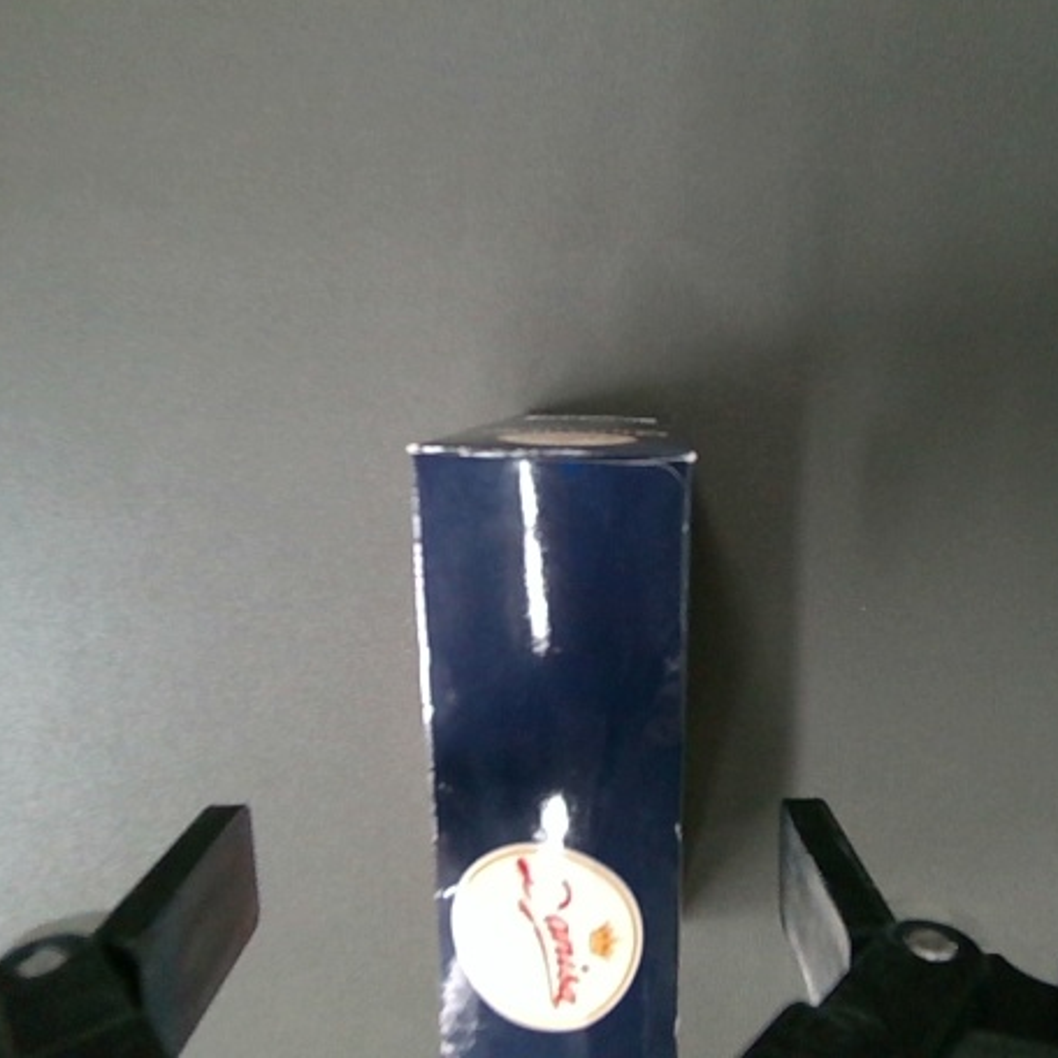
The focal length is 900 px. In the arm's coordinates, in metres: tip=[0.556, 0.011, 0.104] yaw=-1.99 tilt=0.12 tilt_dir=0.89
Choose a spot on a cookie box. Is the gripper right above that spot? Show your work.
Cookie box: pixel (562, 736)
Spot straight below the gripper: (508, 801)
Offset right in the picture ≈ 0.014 m
Offset up in the picture ≈ 0.025 m
Picture right, in the arm's axes = (cos(yaw), sin(yaw)) = (cos(-1.99), sin(-1.99)) = (-0.407, -0.913)
Picture up, in the arm's axes = (-sin(yaw), cos(yaw)) = (0.913, -0.407)
Move = offset right × picture right + offset up × picture up = 0.014 × (-0.407, -0.913) + 0.025 × (0.913, -0.407) = (0.017, -0.023) m
Target = tip + move = (0.556, 0.011) + (0.017, -0.023) = (0.573, -0.012) m
Length of the move = √(0.017² + (-0.023)²) = 0.029 m
Lined up (within 0.02 m)? 0.029 ≥ 0.02, so no
